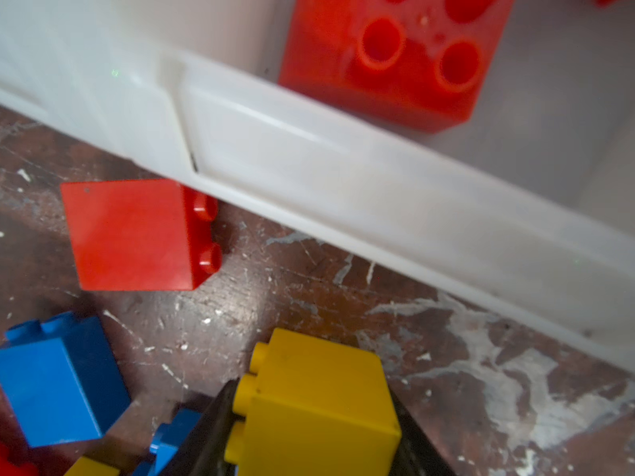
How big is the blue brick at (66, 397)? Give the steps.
Real size ≈ 4.6 cm
Opposite edges: (36, 320), (84, 440)
Apparent size = √((84 - 36)² + (440 - 320)²) = 129 px
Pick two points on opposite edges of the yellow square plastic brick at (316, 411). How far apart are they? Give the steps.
Real size ≈ 4.4 cm
Opposite edges: (235, 398), (399, 425)
Apparent size = √((399 - 235)² + (425 - 398)²) = 166 px
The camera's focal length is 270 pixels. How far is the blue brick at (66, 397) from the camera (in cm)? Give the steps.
Depth = focal length · real size / apparent size = 270 · 4.6 / 129 = 9.6 cm
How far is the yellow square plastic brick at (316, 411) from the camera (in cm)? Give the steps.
Depth = focal length · real size / apparent size = 270 · 4.4 / 166 = 7.2 cm
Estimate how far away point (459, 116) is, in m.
0.060
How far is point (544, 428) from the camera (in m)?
0.097
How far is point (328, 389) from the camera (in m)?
0.078
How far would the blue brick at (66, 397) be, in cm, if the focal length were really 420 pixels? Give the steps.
Depth = focal length · real size / apparent size = 420 · 4.6 / 129 = 15.0 cm
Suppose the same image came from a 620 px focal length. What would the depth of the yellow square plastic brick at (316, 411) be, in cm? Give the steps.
Depth = focal length · real size / apparent size = 620 · 4.4 / 166 = 16.4 cm
